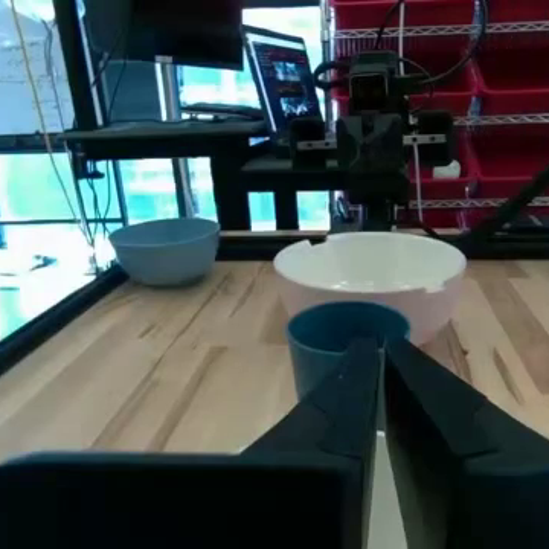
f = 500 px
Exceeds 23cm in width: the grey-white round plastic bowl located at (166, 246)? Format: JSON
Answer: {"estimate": false}
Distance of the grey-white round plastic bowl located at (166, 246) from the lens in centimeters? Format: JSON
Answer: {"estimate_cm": 62.9}
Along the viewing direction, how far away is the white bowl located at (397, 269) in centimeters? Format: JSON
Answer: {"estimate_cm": 54.1}
